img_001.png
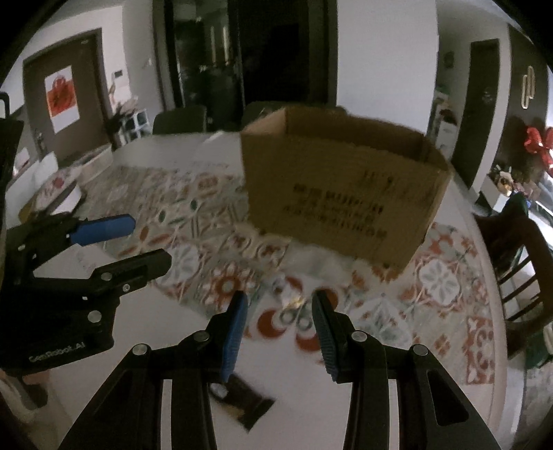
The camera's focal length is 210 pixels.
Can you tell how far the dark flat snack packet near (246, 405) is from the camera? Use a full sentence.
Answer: Seen from the camera, the dark flat snack packet near (246, 405) lies at a depth of 5.7 inches.
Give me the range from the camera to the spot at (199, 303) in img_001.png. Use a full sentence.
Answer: Relative to the camera, the spot at (199, 303) in img_001.png sits at a depth of 9.1 inches.
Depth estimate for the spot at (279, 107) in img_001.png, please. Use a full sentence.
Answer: The distance between the lens and the spot at (279, 107) in img_001.png is 24.5 inches.
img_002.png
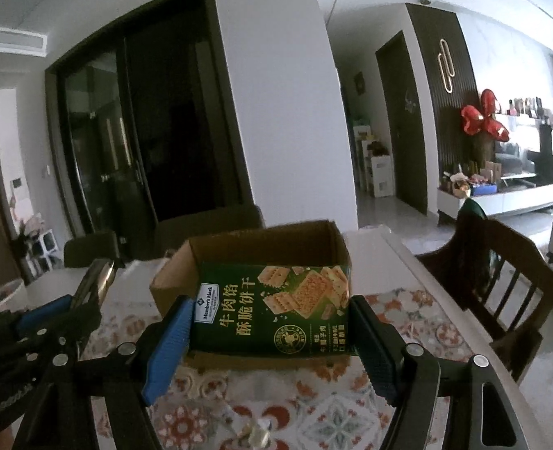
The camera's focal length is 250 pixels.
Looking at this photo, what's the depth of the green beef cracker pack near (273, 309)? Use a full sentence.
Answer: Seen from the camera, the green beef cracker pack near (273, 309) lies at a depth of 4.2 inches.
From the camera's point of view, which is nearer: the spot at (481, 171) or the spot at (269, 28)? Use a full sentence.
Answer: Of the spot at (481, 171) and the spot at (269, 28), the lower depth value goes to the spot at (269, 28).
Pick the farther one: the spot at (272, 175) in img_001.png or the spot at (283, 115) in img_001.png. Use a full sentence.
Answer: When the spot at (272, 175) in img_001.png and the spot at (283, 115) in img_001.png are compared by camera distance, the farther is the spot at (283, 115) in img_001.png.
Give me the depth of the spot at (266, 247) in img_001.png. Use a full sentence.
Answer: From the lens, the spot at (266, 247) in img_001.png is about 11.5 inches away.
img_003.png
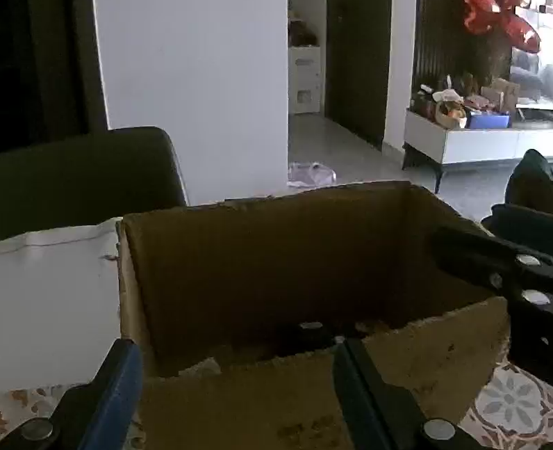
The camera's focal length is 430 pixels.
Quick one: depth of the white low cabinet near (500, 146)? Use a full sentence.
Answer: In this image, the depth of the white low cabinet near (500, 146) is roughly 90.6 inches.
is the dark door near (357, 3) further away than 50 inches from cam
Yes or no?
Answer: yes
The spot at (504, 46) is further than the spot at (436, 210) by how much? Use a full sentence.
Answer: The additional distance from the camera to the spot at (504, 46), beyond the spot at (436, 210), is 76.1 inches.
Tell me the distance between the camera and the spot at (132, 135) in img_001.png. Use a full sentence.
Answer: From where the picture was taken, the spot at (132, 135) in img_001.png is about 61.8 inches away.
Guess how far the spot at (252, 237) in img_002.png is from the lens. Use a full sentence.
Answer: Looking through the camera, the spot at (252, 237) in img_002.png is about 15.0 inches away.
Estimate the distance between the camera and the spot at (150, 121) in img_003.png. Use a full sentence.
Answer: Along the camera's viewing axis, the spot at (150, 121) in img_003.png is 49.8 inches out.
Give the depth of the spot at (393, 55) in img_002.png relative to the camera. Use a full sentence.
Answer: The camera sees the spot at (393, 55) in img_002.png at a depth of 89.1 inches.
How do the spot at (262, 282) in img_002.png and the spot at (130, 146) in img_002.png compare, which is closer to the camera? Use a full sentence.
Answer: Of the spot at (262, 282) in img_002.png and the spot at (130, 146) in img_002.png, the camera is closer to the spot at (262, 282) in img_002.png.
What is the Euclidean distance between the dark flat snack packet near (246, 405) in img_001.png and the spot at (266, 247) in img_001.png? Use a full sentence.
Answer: The segment joining the dark flat snack packet near (246, 405) in img_001.png and the spot at (266, 247) in img_001.png has a length of 7.9 inches.
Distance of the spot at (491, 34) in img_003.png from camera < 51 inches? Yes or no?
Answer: no
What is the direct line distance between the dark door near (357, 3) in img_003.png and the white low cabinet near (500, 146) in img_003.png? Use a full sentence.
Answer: In the real scene, the dark door near (357, 3) in img_003.png and the white low cabinet near (500, 146) in img_003.png are separated by 56.4 inches, point to point.
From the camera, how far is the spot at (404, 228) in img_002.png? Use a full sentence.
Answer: Along the camera's viewing axis, the spot at (404, 228) in img_002.png is 91.3 inches out.
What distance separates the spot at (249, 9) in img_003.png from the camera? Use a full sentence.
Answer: Seen from the camera, the spot at (249, 9) in img_003.png lies at a depth of 47.3 inches.
